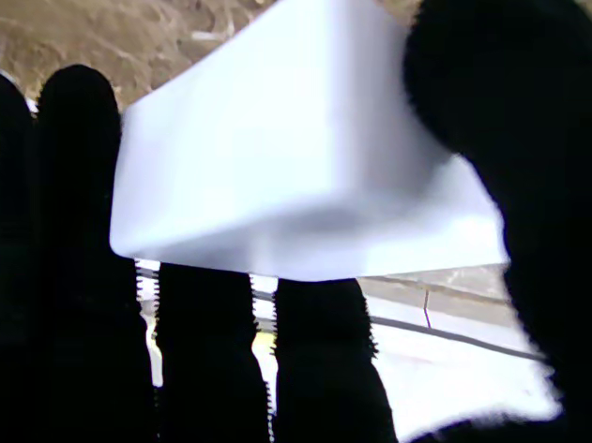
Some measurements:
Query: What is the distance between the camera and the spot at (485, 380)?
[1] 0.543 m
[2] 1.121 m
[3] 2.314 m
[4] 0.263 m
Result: 1
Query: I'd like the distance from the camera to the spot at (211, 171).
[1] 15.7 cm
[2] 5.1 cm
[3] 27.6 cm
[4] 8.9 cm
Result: 4
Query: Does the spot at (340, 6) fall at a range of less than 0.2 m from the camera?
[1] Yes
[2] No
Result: 1
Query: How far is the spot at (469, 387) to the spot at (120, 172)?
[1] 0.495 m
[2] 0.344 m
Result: 1
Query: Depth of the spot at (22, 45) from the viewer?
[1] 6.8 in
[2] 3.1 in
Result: 1
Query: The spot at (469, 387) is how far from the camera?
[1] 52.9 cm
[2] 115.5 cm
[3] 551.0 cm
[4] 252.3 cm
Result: 1
